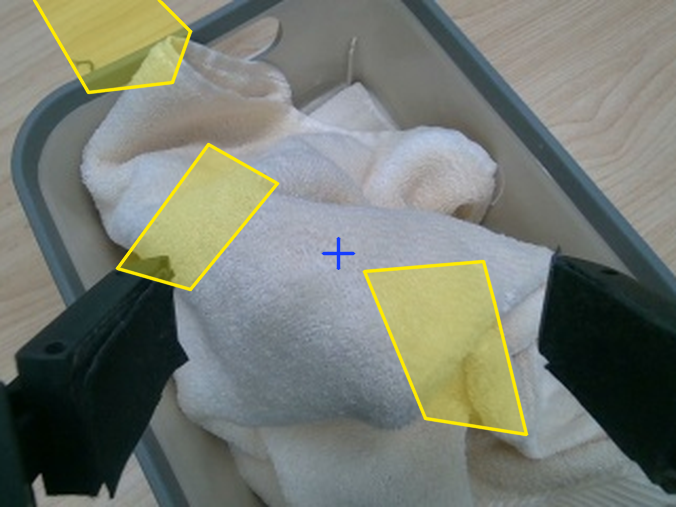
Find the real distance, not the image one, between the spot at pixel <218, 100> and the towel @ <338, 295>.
12 cm

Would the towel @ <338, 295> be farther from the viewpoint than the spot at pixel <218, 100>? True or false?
False

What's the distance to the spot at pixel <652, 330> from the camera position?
7 cm

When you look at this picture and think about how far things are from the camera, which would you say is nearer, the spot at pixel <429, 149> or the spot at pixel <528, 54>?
The spot at pixel <429, 149>

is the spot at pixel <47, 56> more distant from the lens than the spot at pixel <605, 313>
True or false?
True

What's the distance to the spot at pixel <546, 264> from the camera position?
18 cm

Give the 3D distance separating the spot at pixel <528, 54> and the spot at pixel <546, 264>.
19 cm

